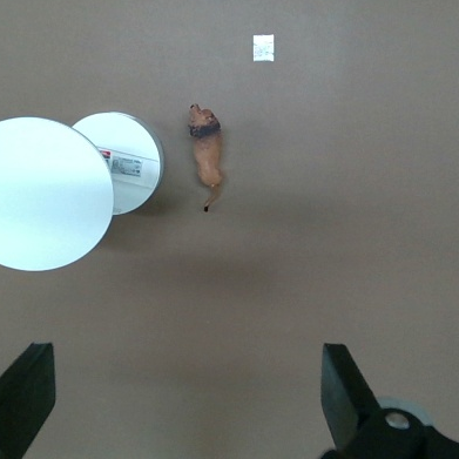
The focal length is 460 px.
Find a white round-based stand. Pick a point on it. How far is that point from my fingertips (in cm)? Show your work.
Where the fingertips would meet: pixel (189, 354), depth: about 16.4 cm
White round-based stand: pixel (31, 186), depth: about 33.2 cm
Forward = object depth - fingertip depth = 33.2 - 16.4 = 16.8 cm
Right of the fingertips: about -12.7 cm
Down from the fingertips: about -6.0 cm
Straight-line distance = sqrt(forward^2 + right^2 + down^2) = sqrt(16.8^2 + (-12.7)^2 + (-6.0)^2) = 21.9 cm
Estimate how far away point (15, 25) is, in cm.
52.6
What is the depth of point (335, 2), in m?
0.519
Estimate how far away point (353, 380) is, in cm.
12.3
